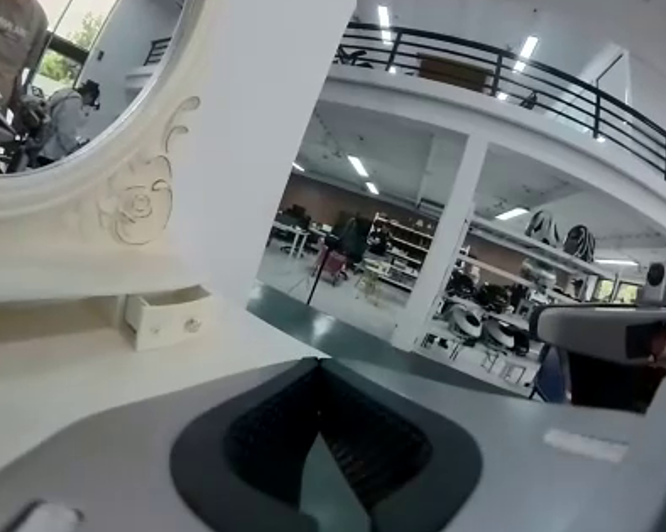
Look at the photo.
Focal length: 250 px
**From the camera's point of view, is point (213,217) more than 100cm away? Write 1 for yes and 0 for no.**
0

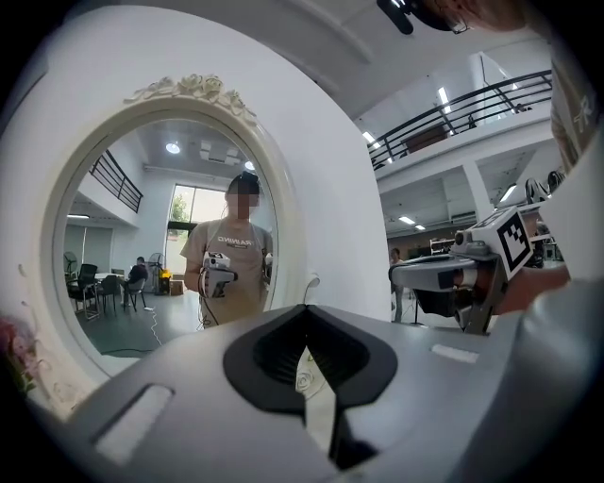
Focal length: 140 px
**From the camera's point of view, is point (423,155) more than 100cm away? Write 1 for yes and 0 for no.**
1

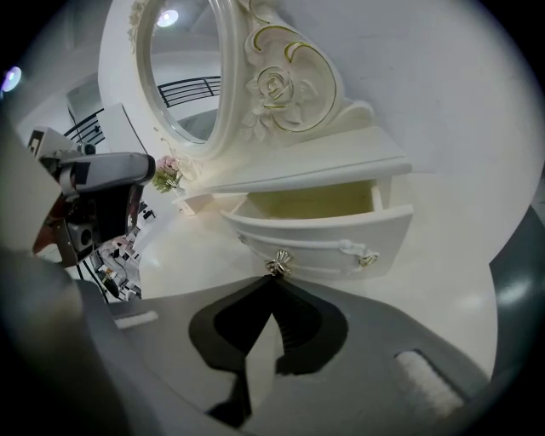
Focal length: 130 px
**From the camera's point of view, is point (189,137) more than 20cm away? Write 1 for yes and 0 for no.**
1

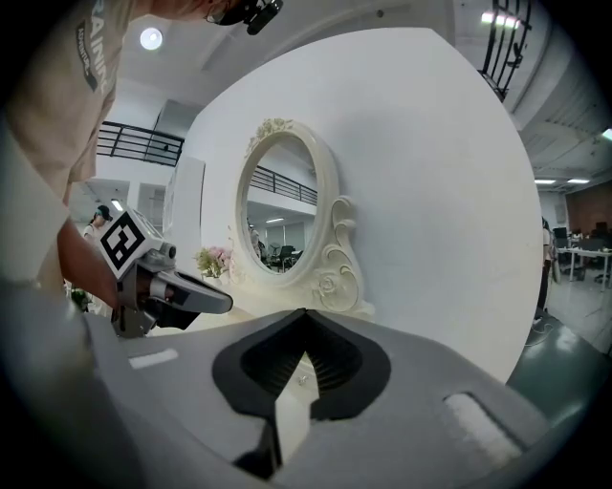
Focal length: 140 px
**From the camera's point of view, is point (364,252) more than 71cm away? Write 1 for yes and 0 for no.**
0

